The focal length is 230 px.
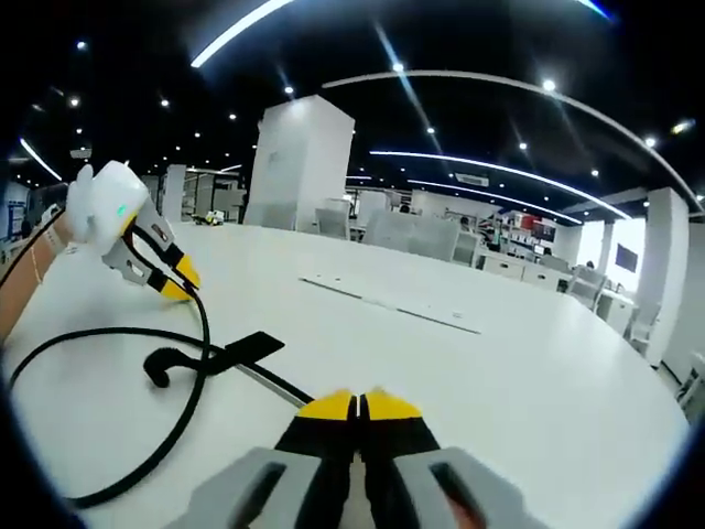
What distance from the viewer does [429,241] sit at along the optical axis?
951 millimetres

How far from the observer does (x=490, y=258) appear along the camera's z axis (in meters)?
1.883

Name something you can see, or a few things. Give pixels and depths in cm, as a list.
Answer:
- white tabletop (529, 364): 19.7 cm

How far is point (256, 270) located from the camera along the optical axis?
0.413 m

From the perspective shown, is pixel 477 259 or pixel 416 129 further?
pixel 416 129

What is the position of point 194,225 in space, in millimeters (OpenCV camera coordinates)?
(-1033, -358, 1198)

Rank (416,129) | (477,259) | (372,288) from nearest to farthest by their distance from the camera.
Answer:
1. (372,288)
2. (477,259)
3. (416,129)

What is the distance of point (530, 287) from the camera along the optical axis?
2.154ft

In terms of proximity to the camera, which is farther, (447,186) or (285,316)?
(447,186)

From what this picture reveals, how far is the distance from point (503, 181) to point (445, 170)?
1.583 m

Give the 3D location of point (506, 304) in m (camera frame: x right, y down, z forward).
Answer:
(0.313, 0.049, 0.408)

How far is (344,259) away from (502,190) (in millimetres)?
5858

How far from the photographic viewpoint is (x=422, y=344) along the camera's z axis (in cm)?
23.3

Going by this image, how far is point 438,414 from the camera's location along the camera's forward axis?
135 mm

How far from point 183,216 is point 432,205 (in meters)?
7.537

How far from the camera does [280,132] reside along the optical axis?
8.718 ft

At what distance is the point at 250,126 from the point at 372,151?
287.1 cm

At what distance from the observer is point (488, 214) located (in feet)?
15.385
